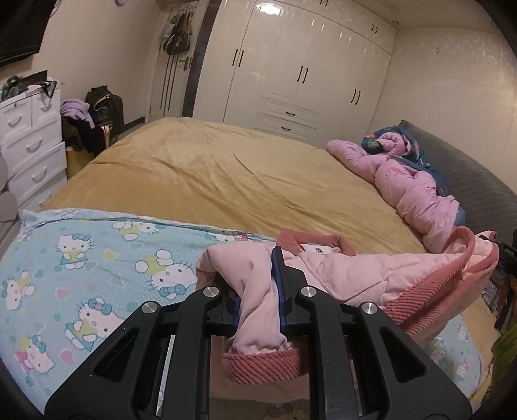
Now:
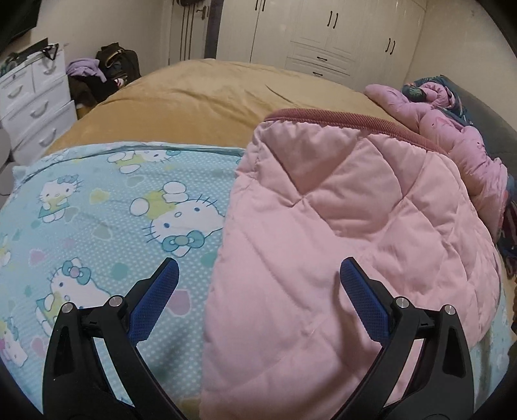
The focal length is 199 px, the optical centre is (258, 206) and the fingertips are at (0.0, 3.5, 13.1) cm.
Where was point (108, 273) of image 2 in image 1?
[124, 308]
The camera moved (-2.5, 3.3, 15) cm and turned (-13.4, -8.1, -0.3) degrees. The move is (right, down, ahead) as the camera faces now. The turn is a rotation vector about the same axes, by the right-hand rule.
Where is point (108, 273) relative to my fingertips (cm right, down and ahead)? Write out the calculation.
Same point in image 1: (124, 308)
Lens distortion: too large to triangulate
Depth ≈ 16.2 cm
Right of the camera ≈ -16.4 cm
Down from the camera ≈ 7.4 cm
From the fingertips = (right, down, depth) - fingertips = (-16.4, 7.4, 16.2) - (0.0, 3.5, 13.1) = (-16.4, 3.9, 3.1) cm
Between the fingers? no
